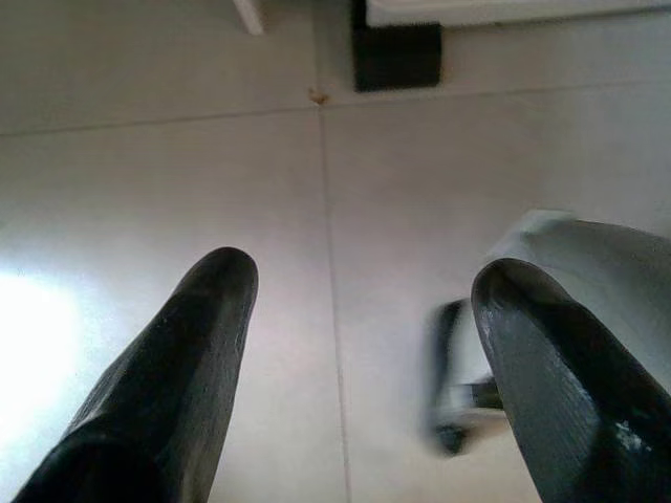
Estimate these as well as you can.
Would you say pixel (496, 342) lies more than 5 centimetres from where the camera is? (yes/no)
Yes

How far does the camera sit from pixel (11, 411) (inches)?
23.8 inches

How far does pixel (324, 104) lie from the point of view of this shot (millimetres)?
576 millimetres

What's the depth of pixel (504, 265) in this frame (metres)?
0.095 metres

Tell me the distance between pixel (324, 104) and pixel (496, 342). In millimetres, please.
532 millimetres

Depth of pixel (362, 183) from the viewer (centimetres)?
57.3 centimetres

